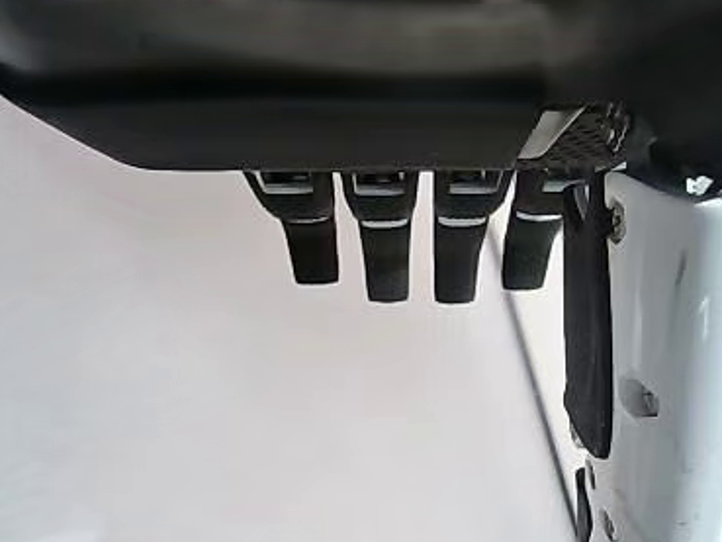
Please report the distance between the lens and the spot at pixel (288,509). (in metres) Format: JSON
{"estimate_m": 0.902}
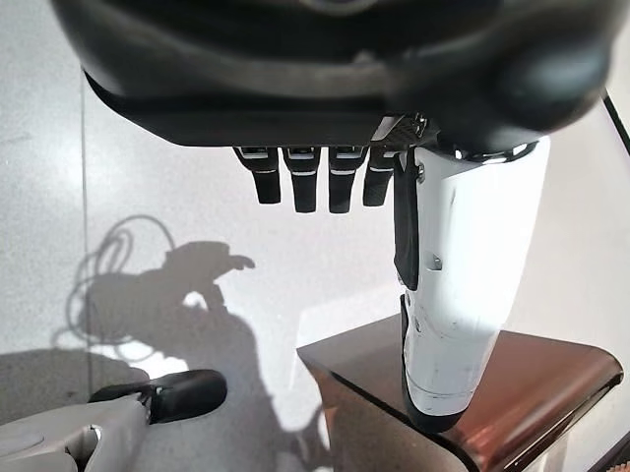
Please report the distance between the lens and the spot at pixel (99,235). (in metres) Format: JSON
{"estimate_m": 0.496}
